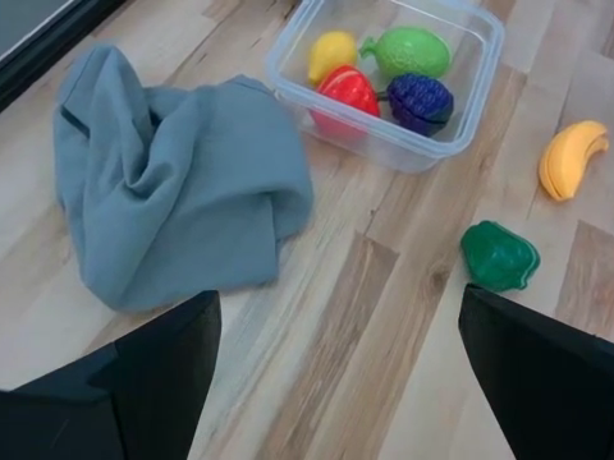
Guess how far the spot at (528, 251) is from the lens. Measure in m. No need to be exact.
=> 0.31 meters.
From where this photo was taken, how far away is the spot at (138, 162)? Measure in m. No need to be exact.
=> 0.27 meters.
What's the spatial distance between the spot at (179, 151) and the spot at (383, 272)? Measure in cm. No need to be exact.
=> 18 centimeters.
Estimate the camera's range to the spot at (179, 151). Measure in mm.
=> 279 millimeters.
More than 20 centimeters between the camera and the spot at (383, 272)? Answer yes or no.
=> Yes.
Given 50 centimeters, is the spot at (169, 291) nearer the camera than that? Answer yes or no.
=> Yes.
